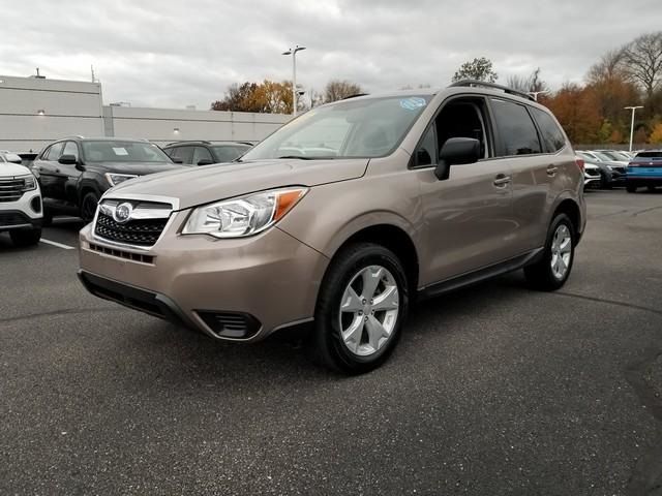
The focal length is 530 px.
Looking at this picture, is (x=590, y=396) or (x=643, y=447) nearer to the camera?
(x=643, y=447)

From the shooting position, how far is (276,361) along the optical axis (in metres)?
3.42

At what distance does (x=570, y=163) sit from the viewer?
517cm

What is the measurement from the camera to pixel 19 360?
3.44m

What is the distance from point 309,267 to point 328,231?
22 cm

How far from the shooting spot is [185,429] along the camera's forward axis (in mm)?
2613

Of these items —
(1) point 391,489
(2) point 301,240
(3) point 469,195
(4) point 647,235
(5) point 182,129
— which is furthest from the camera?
(5) point 182,129

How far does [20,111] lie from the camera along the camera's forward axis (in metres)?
26.8

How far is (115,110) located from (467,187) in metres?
31.2

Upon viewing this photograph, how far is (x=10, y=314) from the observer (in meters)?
4.43

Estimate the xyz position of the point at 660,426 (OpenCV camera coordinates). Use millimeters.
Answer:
(1634, 885, 2645)

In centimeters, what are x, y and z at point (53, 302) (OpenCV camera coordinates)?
(-250, 49, 480)

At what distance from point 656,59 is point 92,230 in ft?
237

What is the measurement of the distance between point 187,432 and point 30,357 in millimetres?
1575

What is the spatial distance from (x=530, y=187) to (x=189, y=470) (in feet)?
11.4

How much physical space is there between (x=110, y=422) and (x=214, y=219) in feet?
3.74

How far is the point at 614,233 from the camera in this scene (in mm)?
9398

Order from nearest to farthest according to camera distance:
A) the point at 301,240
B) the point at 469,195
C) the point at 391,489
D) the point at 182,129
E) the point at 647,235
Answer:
1. the point at 391,489
2. the point at 301,240
3. the point at 469,195
4. the point at 647,235
5. the point at 182,129

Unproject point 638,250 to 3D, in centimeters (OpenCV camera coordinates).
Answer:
(435, 4, 755)

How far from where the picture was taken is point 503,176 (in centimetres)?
414

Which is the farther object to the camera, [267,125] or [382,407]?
[267,125]

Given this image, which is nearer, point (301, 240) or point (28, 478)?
point (28, 478)

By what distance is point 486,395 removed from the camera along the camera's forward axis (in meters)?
2.97
